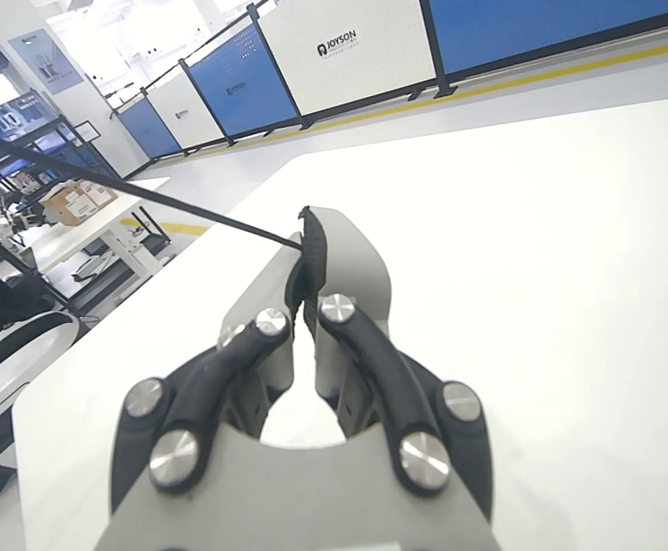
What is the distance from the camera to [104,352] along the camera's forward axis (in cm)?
38.9

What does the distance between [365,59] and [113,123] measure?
157.99 inches

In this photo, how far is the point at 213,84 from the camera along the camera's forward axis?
328.4 centimetres

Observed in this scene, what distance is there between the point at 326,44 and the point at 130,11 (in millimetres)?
4885

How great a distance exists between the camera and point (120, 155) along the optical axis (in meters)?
4.45

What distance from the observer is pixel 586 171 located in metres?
0.29

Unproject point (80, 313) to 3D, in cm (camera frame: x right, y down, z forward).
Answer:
(-159.8, 23.6, 196.8)

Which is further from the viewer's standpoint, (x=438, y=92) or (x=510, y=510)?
(x=438, y=92)

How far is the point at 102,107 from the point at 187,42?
2.44 meters

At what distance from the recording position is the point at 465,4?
1807mm

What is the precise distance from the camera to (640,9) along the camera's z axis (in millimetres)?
1527

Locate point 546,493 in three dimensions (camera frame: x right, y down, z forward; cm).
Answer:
(9.4, 9.5, 16.5)

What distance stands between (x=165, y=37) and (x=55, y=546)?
7386mm

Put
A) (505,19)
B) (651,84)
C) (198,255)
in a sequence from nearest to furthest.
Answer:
(198,255)
(651,84)
(505,19)

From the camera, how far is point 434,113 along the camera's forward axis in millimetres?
2104

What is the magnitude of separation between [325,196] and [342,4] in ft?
8.00

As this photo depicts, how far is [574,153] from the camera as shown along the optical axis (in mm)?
312

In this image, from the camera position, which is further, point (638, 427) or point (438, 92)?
point (438, 92)

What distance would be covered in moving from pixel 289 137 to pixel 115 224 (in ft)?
6.91

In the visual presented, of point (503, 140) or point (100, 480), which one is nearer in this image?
point (100, 480)

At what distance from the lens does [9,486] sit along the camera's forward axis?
1.35 m

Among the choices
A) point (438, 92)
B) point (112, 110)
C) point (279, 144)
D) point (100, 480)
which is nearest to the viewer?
point (100, 480)

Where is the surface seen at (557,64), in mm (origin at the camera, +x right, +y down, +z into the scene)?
(1288, -1227, 1851)
